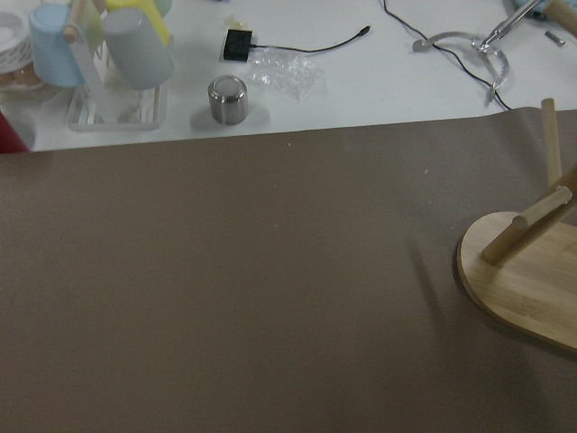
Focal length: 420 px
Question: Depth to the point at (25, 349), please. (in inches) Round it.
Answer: 14 in

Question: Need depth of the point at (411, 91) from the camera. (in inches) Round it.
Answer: 27 in

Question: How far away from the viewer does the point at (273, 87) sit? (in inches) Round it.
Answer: 27 in

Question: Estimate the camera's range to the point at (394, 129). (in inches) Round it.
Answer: 20 in

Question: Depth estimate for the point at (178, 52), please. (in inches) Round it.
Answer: 28 in

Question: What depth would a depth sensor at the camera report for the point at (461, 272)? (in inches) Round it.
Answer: 16 in

